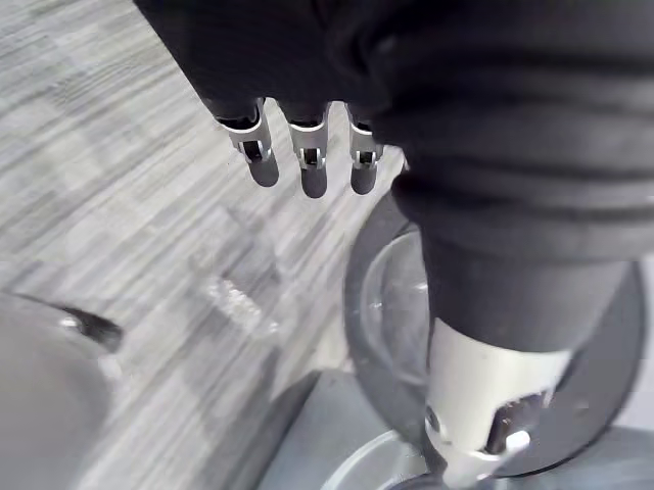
The camera is separated from pixel (452, 339) by 3 inches.
Given pixel (522, 205) and pixel (123, 147), the farther one from the lens is pixel (123, 147).
Pixel (173, 467) is at a depth of 22 inches.
Of pixel (236, 177) and pixel (183, 343), the one nearer the lens is pixel (183, 343).
In the real scene, pixel (183, 343) and pixel (173, 467) are separated by 9 inches, point to point.
From the lens, pixel (226, 251) is about 27 inches away.
